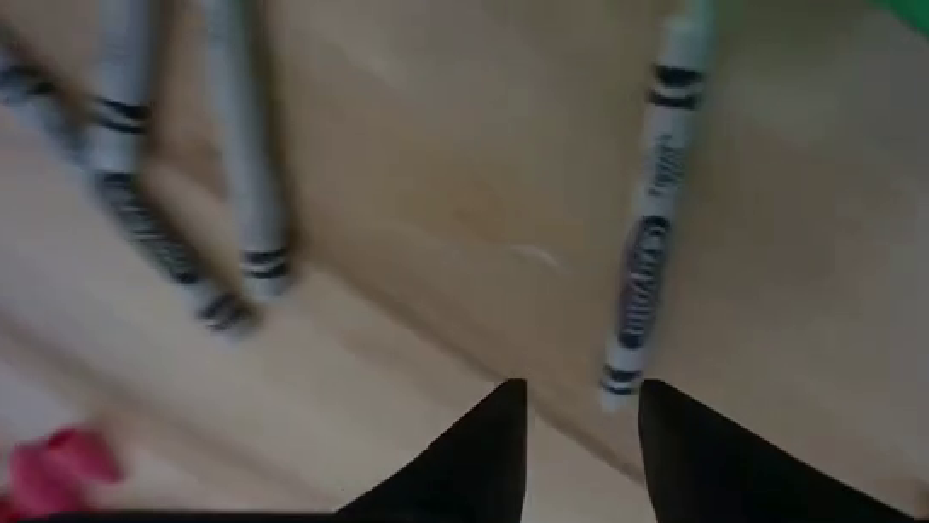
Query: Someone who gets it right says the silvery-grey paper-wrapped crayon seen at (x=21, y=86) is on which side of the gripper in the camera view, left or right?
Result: Left
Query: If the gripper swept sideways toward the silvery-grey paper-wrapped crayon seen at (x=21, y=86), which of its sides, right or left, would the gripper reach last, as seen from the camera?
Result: Left
